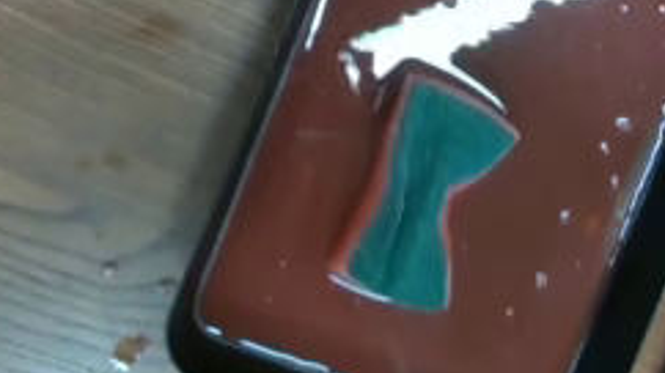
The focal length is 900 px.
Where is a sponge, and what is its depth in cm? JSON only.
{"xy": [449, 141], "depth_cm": 39.4}
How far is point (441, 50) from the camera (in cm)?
39.2
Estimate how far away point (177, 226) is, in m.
0.392
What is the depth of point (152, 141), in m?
0.389
